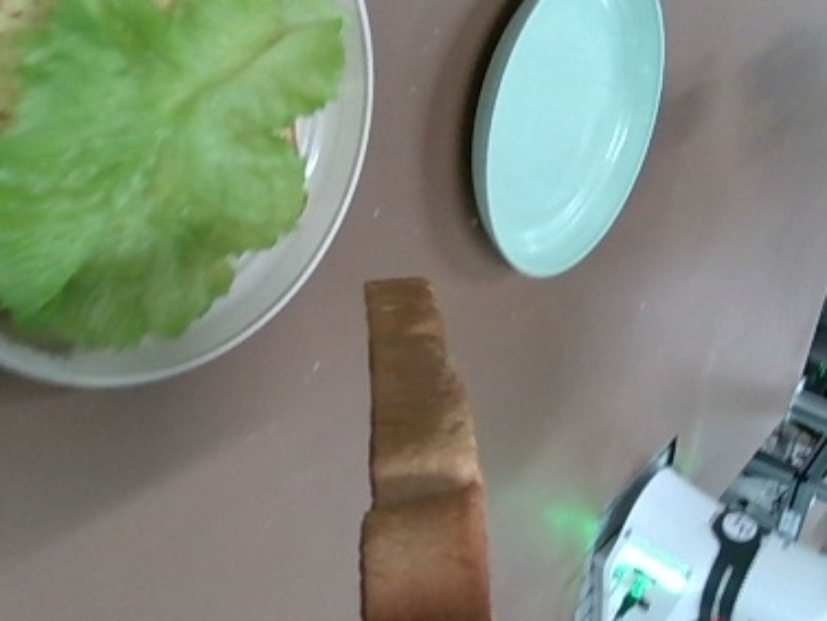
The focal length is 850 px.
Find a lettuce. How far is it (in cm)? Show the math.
Position in the image: (143, 167)
Endpoints: (22, 52), (282, 236)
Size in the image = sqrt((282 - 22)^2 + (236 - 52)^2) = 319 px
Physical size: about 11.7 cm
Depth = focal length * physical size / size in the image = 850 * 11.7 / 319 = 31.2 cm
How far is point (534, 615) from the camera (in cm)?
88.0
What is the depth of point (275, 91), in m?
0.324
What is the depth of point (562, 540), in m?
0.869
